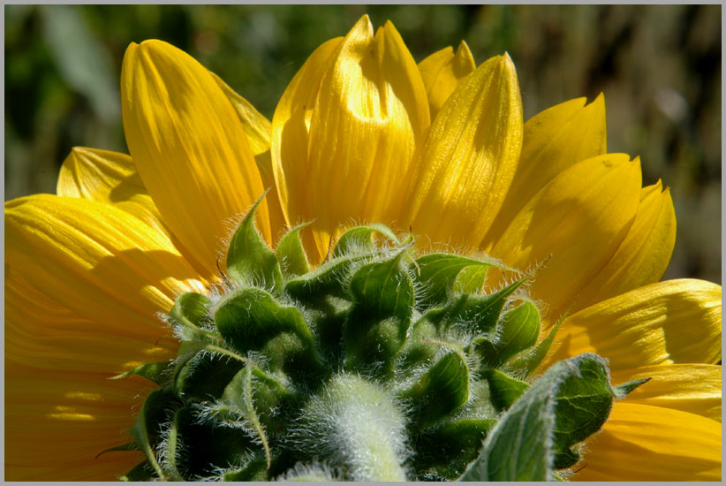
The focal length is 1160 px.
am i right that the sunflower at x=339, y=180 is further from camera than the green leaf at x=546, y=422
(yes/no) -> Yes
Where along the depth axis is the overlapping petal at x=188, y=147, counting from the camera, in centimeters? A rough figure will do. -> It's roughly 20 centimeters from the lens.
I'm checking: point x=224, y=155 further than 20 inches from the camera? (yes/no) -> No
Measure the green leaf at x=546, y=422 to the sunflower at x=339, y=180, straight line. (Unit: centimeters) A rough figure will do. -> Roughly 7 centimeters in a straight line.
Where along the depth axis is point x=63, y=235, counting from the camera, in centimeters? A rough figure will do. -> Roughly 20 centimeters.
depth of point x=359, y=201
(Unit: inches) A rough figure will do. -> It's about 8 inches away.
